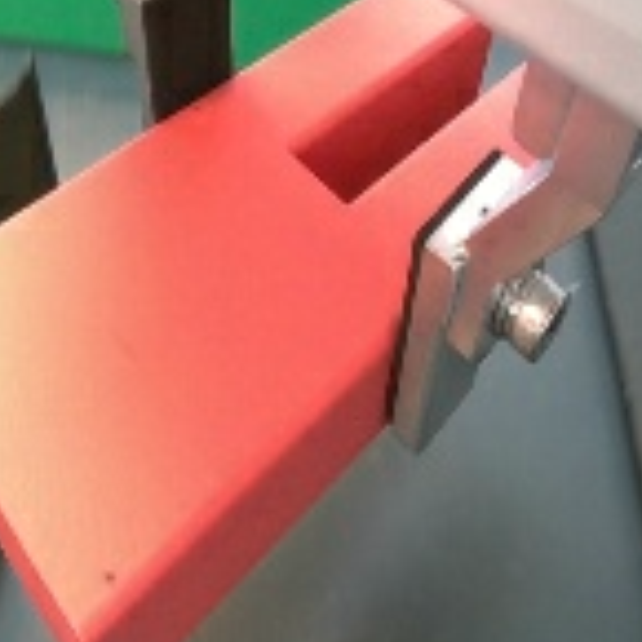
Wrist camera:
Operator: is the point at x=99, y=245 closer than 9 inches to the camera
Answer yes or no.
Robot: yes
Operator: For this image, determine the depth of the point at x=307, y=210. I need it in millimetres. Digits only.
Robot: 149
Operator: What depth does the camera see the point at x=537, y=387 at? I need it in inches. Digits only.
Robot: 10.3
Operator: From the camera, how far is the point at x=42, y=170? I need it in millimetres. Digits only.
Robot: 235
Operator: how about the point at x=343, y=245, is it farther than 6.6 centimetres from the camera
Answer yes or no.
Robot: yes
